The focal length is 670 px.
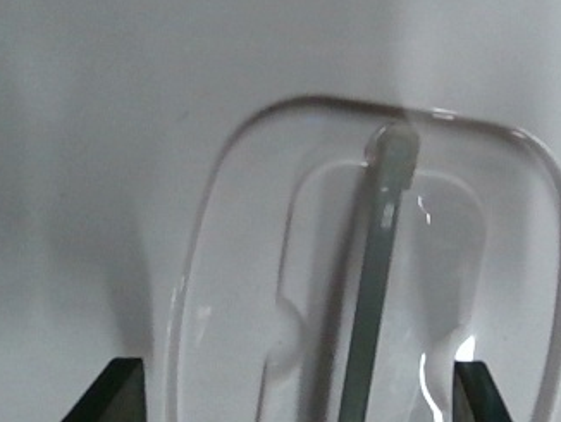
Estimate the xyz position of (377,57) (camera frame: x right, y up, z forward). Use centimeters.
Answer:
(2.4, 3.8, 16.1)

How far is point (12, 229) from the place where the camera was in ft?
0.581

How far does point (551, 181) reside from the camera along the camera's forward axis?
166 millimetres

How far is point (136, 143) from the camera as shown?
0.558 ft

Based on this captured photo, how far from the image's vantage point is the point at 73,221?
0.176m

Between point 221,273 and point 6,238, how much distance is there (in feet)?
0.182

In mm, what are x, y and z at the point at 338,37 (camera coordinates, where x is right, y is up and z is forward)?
(14, 43, 160)

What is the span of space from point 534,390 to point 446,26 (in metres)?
0.100

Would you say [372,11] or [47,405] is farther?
[47,405]

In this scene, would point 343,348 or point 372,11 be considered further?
point 343,348

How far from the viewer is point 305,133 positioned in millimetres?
167

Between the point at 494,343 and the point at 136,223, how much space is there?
99 mm

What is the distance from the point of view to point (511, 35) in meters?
0.158

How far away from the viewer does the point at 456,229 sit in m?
0.171

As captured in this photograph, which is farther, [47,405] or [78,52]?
[47,405]

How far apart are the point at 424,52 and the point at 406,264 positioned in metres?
0.054

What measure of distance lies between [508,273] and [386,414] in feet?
0.167

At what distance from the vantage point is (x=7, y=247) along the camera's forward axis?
0.178 meters

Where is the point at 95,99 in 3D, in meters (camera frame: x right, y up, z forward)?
(-0.046, 0.028, 0.168)

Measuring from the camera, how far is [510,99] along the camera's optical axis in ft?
0.531

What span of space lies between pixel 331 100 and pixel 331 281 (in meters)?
0.047
